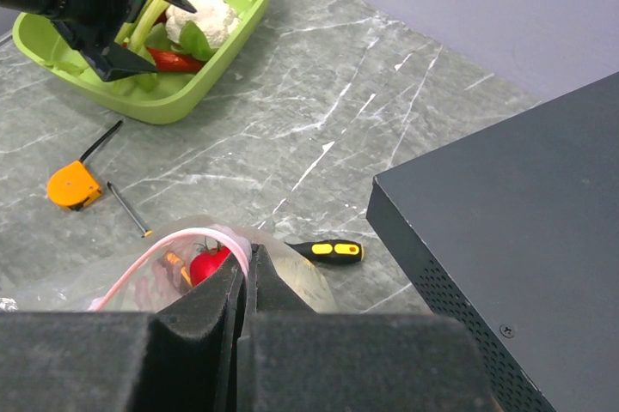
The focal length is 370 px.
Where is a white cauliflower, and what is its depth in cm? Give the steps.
Location: (216, 19)
Edges: (165, 24), (237, 24)
Apparent span = 237 − 165 = 72 px
True span ≈ 10.1 cm
Depth = focal length × true span / apparent span = 370 × 10.1 / 72 = 51.9 cm
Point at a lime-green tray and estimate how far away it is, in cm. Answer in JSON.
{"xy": [160, 106], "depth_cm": 45.5}
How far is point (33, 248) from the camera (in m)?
0.46
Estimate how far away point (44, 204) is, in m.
0.48
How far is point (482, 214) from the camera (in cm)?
19.3
